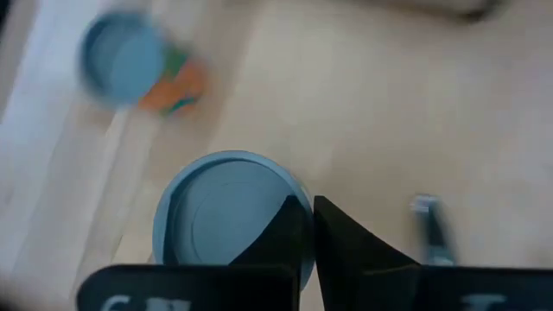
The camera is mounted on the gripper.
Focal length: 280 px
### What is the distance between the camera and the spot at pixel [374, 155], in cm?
I'd say 20.1 cm.

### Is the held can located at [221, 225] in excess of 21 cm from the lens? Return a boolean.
false

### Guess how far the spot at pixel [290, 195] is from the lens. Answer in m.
0.106 m or so.

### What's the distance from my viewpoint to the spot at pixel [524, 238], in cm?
18.4 cm, roughly.

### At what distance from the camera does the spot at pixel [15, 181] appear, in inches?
Its depth is about 10.0 in.

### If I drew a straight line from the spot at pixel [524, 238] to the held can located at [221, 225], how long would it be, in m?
About 0.201 m.

